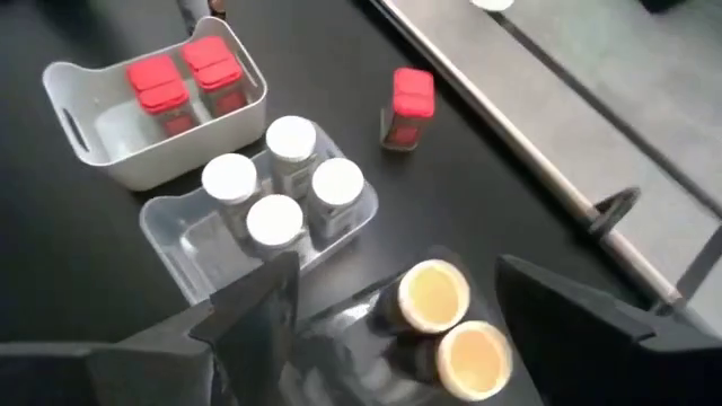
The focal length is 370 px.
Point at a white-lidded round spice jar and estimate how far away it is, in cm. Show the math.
Pixel: (274, 220)
Edges: (250, 233), (302, 215)
Size in the image = √((302 - 250)² + (233 - 215)²) = 55 px
True size ≈ 4.8 cm
Depth = focal length × true size / size in the image = 370 × 4.8 / 55 = 32.3 cm
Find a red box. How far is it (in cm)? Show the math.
Pixel: (217, 71)
Edges: (196, 84), (240, 63)
Size in the image = √((240 - 196)² + (84 - 63)²) = 49 px
True size ≈ 5.3 cm
Depth = focal length × true size / size in the image = 370 × 5.3 / 49 = 40.0 cm
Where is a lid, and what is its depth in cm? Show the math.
Pixel: (229, 178)
Edges: (202, 178), (256, 178)
Size in the image = 256 - 202 = 54 px
True size ≈ 4.8 cm
Depth = focal length × true size / size in the image = 370 × 4.8 / 54 = 32.9 cm
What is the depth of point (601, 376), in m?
0.066
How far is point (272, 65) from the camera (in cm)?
52.2
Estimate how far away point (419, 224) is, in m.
0.466
